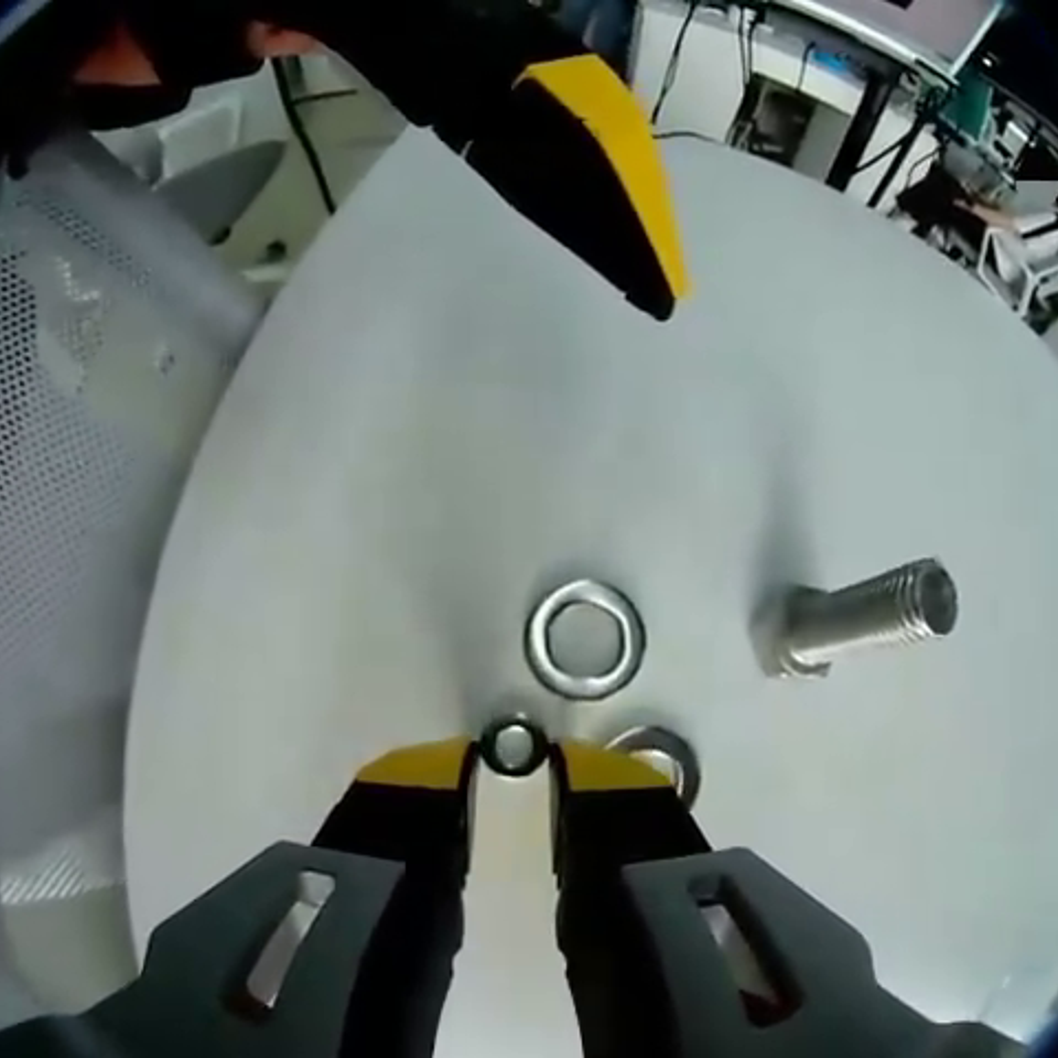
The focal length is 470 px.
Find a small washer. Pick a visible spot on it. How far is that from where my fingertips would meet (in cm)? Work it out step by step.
Where the fingertips would meet: at (509, 751), depth: about 12.5 cm
Small washer: at (580, 594), depth: about 13.6 cm
Ahead = object depth - fingertip depth = 13.6 - 12.5 = 1.1 cm
Right of the fingertips: about 2.1 cm
Down from the fingertips: about -4.5 cm
Straight-line distance = sqrt(ahead^2 + right^2 + down^2) = sqrt(1.1^2 + 2.1^2 + (-4.5)^2) = 5.1 cm
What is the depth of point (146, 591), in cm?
14.4
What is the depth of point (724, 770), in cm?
11.8
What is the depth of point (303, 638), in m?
0.135
